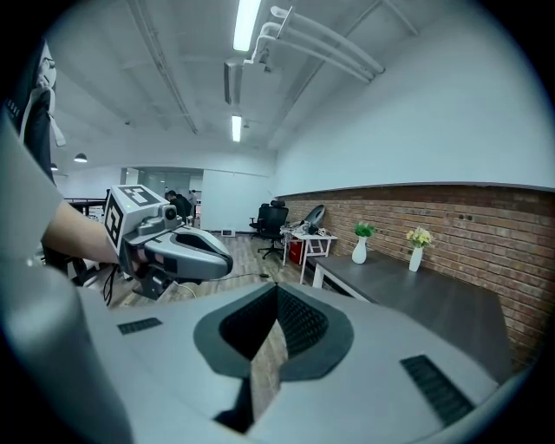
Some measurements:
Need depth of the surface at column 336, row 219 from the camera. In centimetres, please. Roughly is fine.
I'd say 187 cm.
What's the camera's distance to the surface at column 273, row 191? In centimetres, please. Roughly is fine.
About 464 cm.
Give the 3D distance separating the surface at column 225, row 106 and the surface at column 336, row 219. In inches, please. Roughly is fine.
Just about 139 in.
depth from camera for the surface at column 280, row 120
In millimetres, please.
Approximately 2833 mm.
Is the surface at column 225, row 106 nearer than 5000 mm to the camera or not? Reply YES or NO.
YES
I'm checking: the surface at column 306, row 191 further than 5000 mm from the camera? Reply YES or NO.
NO
